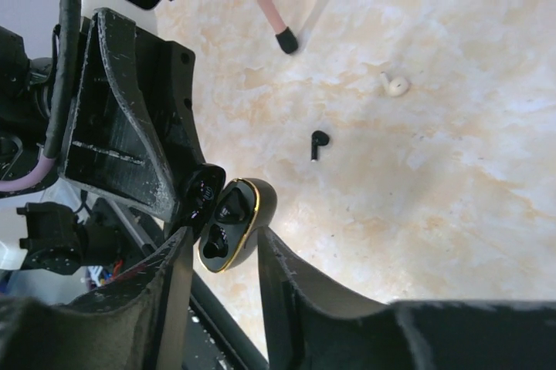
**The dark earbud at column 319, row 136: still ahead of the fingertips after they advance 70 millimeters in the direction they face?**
Yep

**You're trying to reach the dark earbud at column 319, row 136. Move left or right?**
Right

